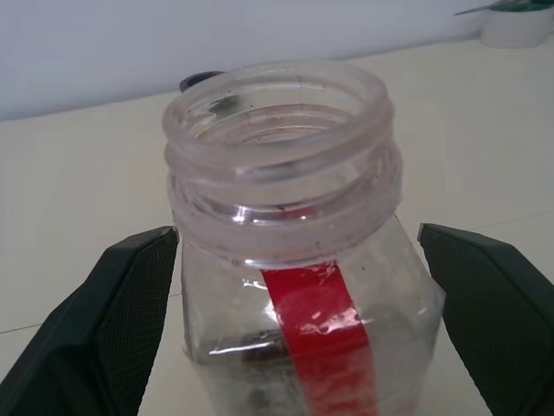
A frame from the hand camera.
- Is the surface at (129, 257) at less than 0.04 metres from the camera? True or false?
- False.
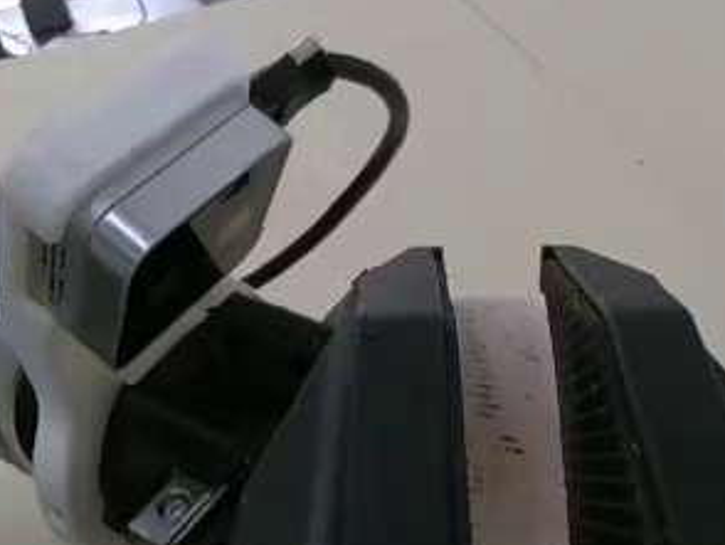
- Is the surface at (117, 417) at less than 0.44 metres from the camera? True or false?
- True.
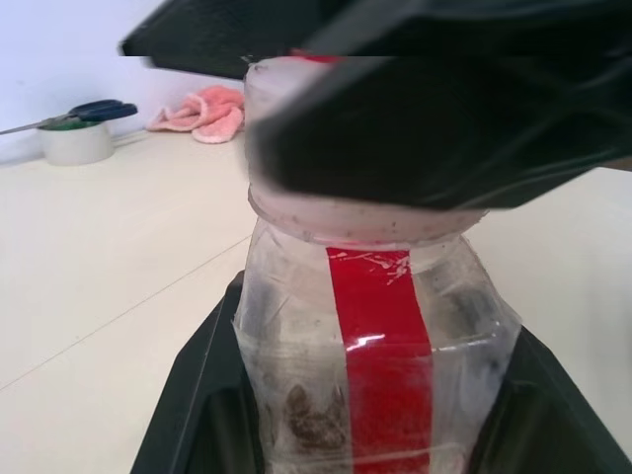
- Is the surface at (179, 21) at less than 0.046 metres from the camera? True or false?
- False.
